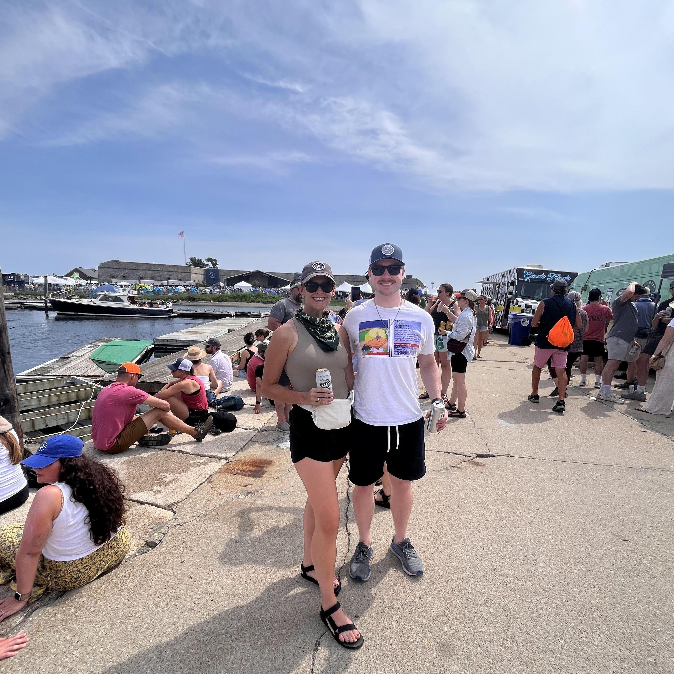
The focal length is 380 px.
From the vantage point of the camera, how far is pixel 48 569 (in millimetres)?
2191

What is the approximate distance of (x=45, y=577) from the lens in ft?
7.19

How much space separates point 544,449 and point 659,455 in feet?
4.14

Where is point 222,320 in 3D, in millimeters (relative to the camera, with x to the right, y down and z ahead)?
(-8252, -1160, 27500)

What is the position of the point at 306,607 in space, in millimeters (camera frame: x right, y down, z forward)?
(-173, 1535, 2162)

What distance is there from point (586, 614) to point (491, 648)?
651 millimetres

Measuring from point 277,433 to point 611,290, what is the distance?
37.2ft

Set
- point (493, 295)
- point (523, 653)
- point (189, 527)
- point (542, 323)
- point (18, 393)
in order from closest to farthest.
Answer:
point (523, 653) → point (189, 527) → point (542, 323) → point (18, 393) → point (493, 295)

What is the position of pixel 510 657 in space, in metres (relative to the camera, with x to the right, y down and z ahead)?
(0.85, 1.58, 1.87)

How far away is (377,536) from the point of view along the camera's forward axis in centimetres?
283

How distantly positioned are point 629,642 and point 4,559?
3.54 metres

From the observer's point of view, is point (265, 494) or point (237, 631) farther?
point (265, 494)

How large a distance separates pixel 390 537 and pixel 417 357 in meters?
1.38

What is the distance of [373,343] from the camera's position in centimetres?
223

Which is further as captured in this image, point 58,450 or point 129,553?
point 129,553

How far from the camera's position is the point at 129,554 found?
2600 mm

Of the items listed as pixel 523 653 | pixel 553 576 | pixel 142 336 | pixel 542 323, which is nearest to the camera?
pixel 523 653

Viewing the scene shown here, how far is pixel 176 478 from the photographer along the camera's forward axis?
3.71 meters

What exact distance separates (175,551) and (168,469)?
1.43 meters

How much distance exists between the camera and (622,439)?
486cm

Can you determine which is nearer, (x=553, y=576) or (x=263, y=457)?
(x=553, y=576)

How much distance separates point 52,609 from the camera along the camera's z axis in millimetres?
2133

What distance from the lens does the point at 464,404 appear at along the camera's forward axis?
218 inches
